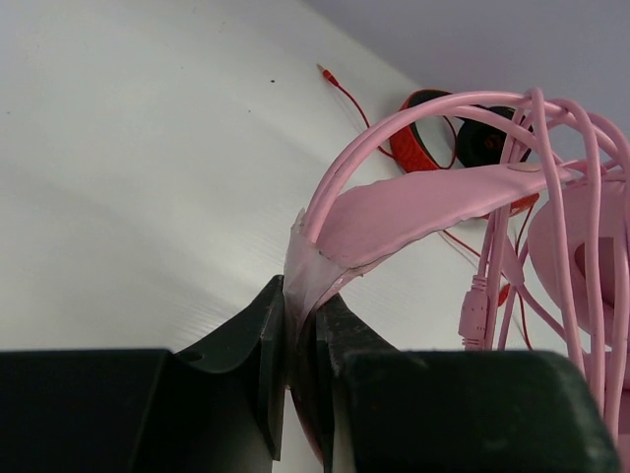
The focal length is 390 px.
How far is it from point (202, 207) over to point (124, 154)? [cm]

About 6.8 centimeters apart.

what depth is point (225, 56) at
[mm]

The camera is 382 millimeters from point (225, 56).

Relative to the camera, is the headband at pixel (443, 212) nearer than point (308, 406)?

no

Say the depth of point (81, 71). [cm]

About 29.8 centimeters from the camera.

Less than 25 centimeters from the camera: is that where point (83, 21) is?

no

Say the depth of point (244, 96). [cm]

I'd estimate 37.1 centimeters.

